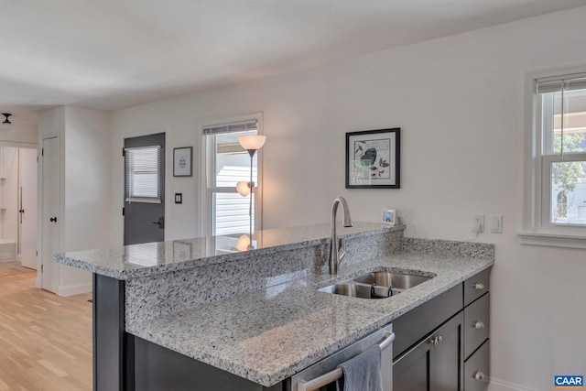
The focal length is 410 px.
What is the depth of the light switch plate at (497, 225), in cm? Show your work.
Edge pixels: (496, 215), (496, 233)
Physical size ≈ 11.4 cm
Size in pixels = 233 − 215 = 18 px
Depth = focal length × physical size / size in pixels = 410 × 11.4 / 18 = 259.7 cm
